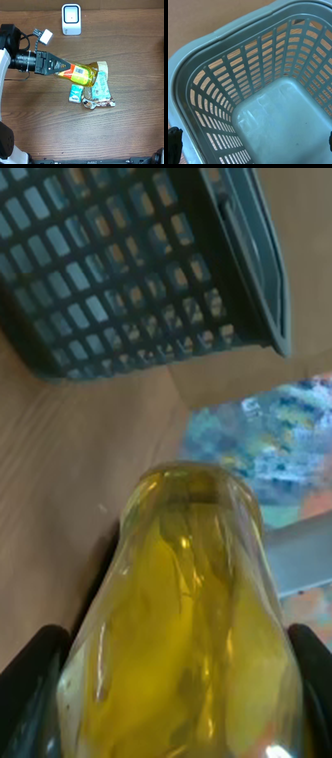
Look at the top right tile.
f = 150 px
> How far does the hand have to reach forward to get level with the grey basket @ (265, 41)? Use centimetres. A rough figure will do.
The axial distance from the jaws to the grey basket @ (265, 41) is 19 centimetres.
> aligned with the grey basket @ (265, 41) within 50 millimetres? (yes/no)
yes
